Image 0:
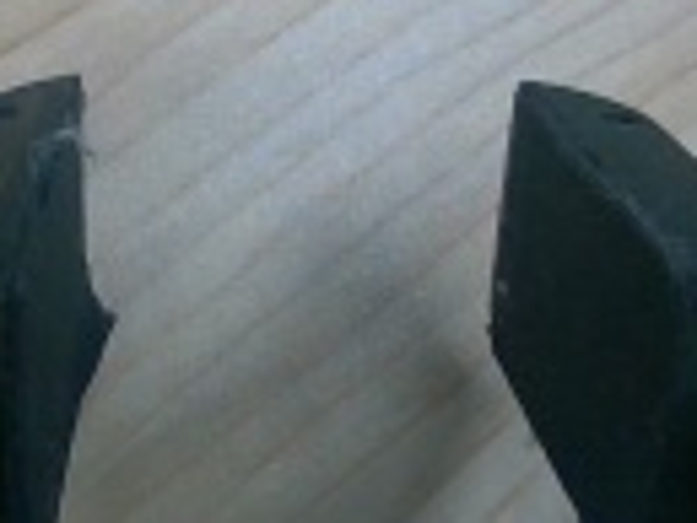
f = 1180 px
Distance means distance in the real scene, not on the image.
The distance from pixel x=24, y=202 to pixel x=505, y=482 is 2.2 in.
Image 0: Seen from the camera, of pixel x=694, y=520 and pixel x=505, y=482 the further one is pixel x=505, y=482.
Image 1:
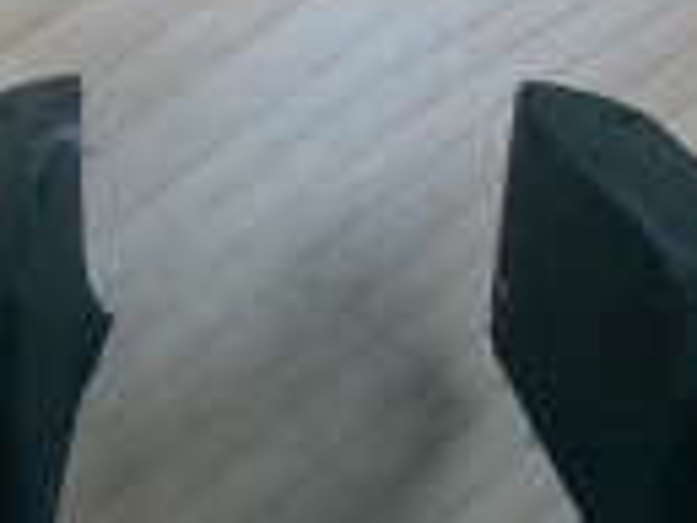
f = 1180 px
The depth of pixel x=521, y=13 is 5.5 in.
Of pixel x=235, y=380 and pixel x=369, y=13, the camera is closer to pixel x=235, y=380.
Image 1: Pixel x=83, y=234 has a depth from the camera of 4.5 in.
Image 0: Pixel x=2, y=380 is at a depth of 2.8 in.
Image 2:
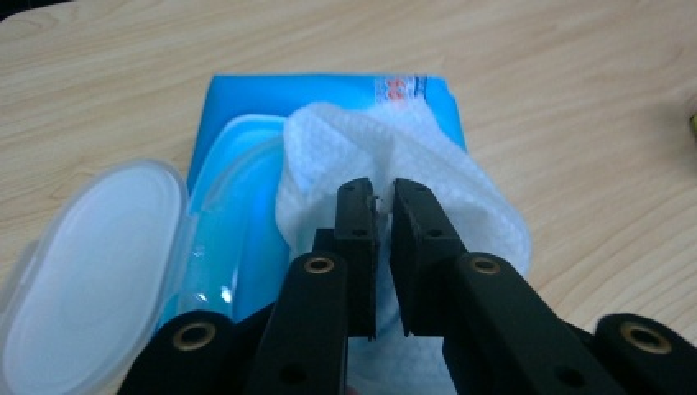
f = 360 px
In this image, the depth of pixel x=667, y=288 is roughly 7.2 in.
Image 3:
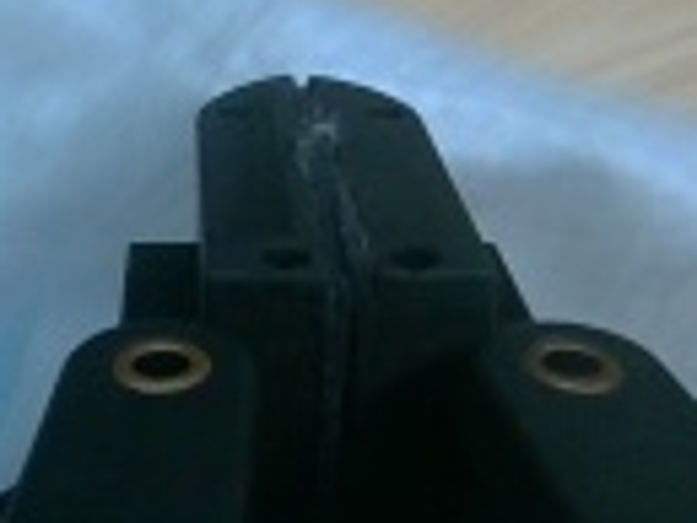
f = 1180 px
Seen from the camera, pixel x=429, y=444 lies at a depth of 3.3 in.
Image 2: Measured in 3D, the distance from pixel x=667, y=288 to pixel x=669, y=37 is 8.8 in.
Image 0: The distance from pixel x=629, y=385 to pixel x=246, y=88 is 2.3 in.
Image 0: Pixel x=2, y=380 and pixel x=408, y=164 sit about 2.5 in from each other.
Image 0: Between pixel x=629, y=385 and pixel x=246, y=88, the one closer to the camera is pixel x=629, y=385.
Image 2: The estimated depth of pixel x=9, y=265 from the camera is 7.2 in.
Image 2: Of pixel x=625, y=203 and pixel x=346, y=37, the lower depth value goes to pixel x=625, y=203.
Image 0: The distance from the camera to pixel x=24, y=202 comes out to 3.1 in.
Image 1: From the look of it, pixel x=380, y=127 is 5.1 in from the camera.
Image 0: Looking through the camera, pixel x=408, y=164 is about 4.9 in away.
